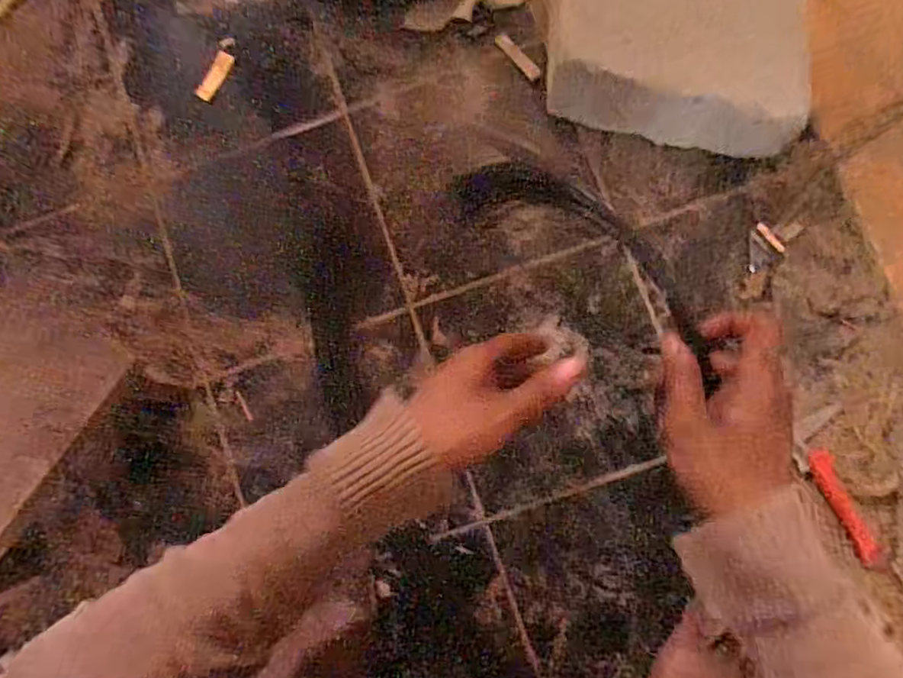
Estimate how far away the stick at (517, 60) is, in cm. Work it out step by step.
Opposite edges: (496, 35), (539, 79)
Physical span: about 5.7 cm
Span in pixels = sqrt((539 - 496)^2 + (79 - 35)^2) = 62 px
Focal length: about 580 px
Depth = focal length * physical span / span in pixels = 580 * 5.7 / 62 = 53.3 cm
